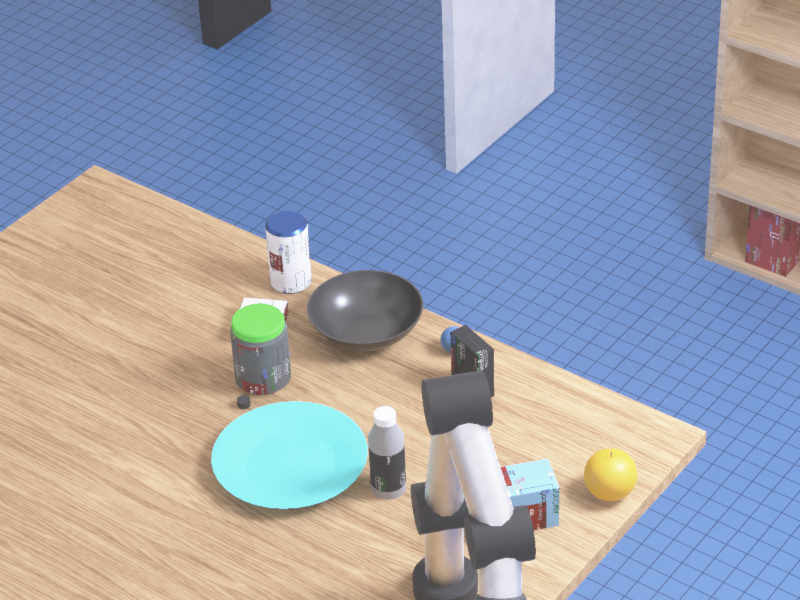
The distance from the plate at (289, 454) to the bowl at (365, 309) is 0.3 meters.
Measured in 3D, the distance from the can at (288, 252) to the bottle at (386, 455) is 0.5 meters.
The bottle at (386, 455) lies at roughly 3.1 meters from the camera.
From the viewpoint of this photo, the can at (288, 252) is 3.5 meters away.
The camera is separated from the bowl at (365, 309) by 3.5 meters.
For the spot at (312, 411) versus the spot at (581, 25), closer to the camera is the spot at (312, 411).
